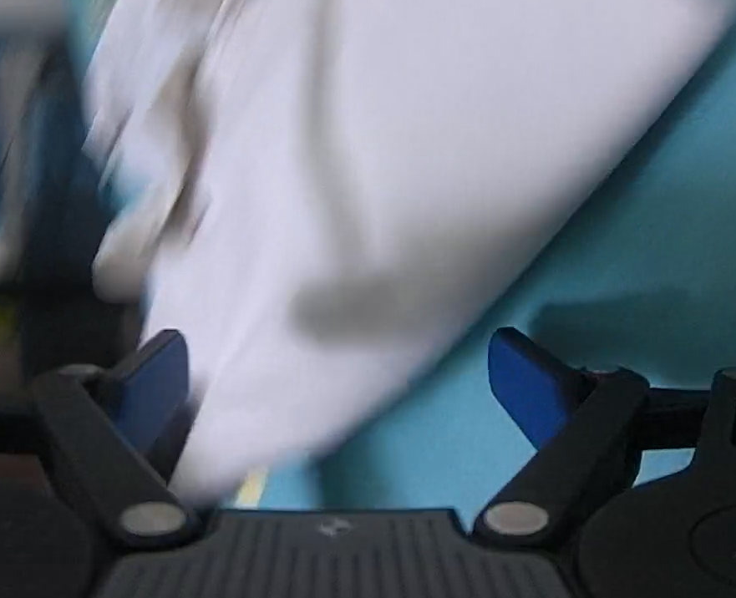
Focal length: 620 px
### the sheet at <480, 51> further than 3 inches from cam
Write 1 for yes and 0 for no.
1

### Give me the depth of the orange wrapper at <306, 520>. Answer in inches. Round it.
There isn't an orange wrapper in this view.

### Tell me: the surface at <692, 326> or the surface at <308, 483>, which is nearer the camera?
The surface at <692, 326> is nearer.

